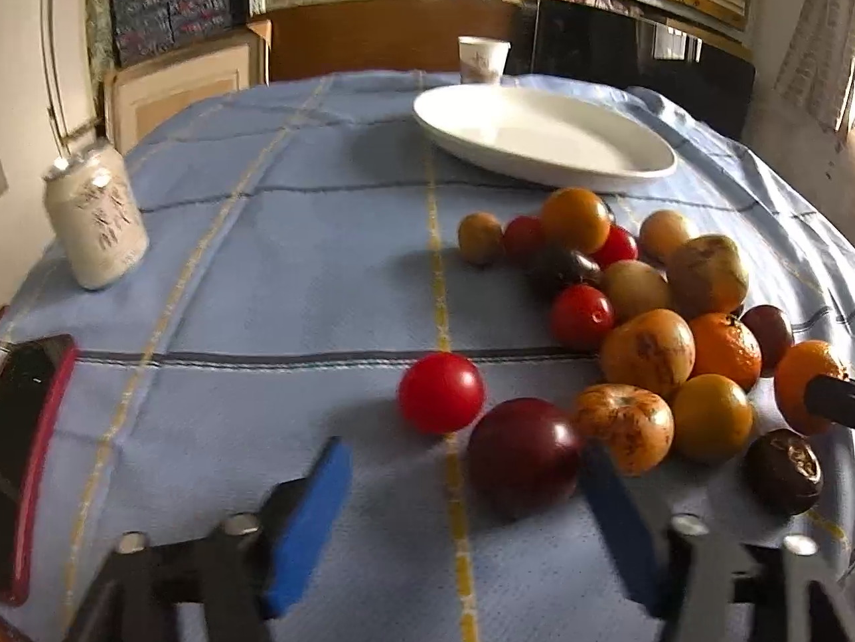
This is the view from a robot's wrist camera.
> To grasp the dark fruit at 523,450, what opening width is needed in mm?
About 38 millimeters.
> From the camera, how far is the dark fruit at 523,450 in mm?
About 122 millimeters.
> depth from camera for the orange at 810,357
Give it in mm.
About 141 millimeters.
> The white plate at 549,139 is how far from the dark fruit at 523,450 in mm?
About 374 millimeters.
